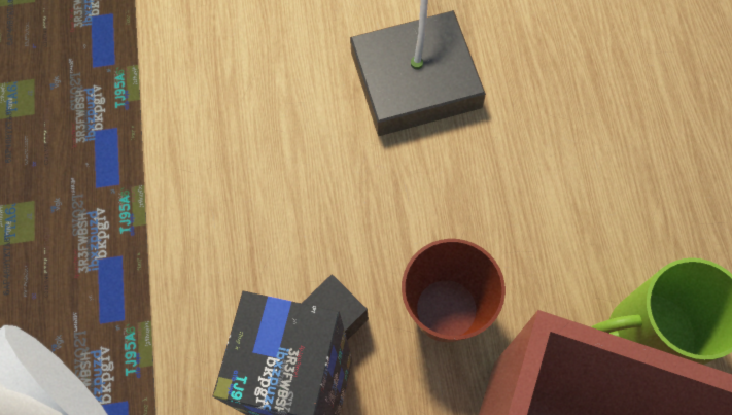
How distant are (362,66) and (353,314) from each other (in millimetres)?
252

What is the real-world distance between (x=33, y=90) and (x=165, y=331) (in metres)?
1.235

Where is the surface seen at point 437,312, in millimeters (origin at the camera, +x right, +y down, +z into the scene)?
(66, 97, 720)

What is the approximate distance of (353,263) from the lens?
2.436ft

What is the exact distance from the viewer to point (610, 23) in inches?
32.51

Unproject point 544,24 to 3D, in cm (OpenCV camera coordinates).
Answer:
(18.9, -19.4, 82.7)

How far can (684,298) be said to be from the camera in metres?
0.695

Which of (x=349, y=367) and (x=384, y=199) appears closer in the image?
(x=349, y=367)

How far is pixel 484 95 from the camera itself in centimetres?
76.6

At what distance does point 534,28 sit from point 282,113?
0.281 m

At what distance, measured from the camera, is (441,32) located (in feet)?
2.583

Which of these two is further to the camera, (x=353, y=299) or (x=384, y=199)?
(x=384, y=199)

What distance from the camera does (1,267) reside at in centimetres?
161.8

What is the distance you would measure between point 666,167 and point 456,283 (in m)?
0.242

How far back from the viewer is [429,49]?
2.561 ft

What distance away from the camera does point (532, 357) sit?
490mm
